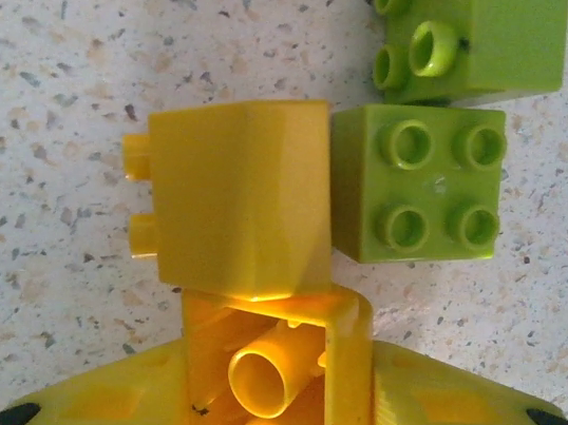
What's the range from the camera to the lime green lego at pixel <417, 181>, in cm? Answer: Looks like 8.1 cm.
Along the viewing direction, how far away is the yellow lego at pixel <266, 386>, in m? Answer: Looks like 0.074 m.
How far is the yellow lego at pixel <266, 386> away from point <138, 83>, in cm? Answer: Somewhere around 6.6 cm.
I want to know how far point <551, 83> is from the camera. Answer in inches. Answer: Its depth is about 2.9 in.
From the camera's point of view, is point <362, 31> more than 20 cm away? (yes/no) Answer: no
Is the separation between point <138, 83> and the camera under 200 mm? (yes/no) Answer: yes
